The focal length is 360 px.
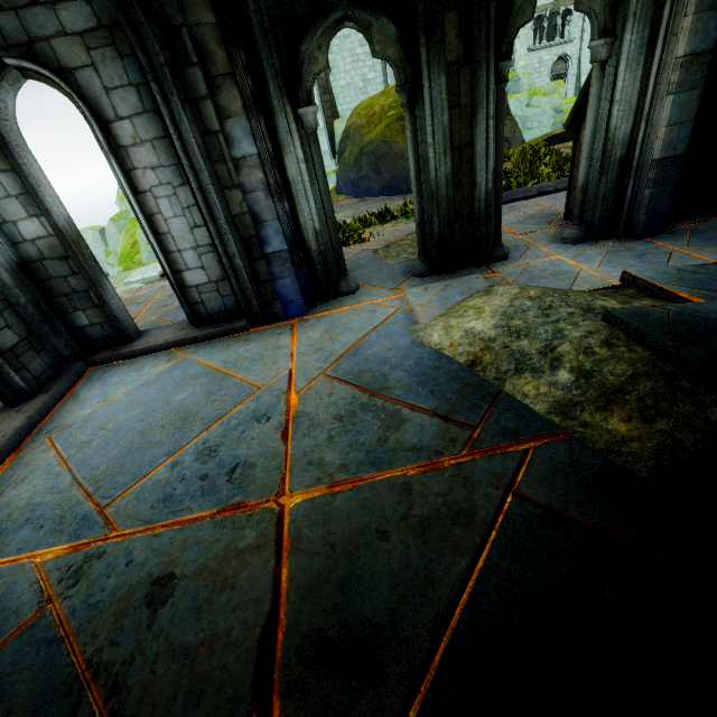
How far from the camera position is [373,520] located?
217 centimetres

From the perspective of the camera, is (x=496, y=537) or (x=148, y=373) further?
(x=148, y=373)

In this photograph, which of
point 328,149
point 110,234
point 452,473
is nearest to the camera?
point 452,473

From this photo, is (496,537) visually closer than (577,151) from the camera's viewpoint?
Yes

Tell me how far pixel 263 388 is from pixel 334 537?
1802mm

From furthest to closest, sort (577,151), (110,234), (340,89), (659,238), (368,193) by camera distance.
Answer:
(110,234) > (340,89) > (368,193) > (577,151) > (659,238)

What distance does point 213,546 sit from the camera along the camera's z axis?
2230 millimetres

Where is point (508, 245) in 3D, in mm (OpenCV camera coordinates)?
(2291, -1725, 5492)

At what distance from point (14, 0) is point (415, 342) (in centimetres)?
455

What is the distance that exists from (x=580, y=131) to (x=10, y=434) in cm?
786

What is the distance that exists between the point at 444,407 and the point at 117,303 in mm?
4252

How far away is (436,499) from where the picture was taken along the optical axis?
221 cm

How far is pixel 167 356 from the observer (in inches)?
178

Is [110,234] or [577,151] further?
[110,234]

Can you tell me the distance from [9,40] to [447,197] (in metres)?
4.42

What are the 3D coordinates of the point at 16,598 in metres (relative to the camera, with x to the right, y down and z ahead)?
(-2.09, 1.47, 2.19)

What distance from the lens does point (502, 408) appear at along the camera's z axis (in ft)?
8.93

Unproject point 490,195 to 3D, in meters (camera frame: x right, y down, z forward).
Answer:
(1.66, -2.05, 4.52)

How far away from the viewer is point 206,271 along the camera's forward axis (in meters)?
4.41

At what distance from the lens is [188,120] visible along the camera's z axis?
3.46 m

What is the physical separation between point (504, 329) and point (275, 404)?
2.20 meters

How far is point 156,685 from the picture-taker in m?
1.69

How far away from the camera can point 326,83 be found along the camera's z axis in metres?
22.4
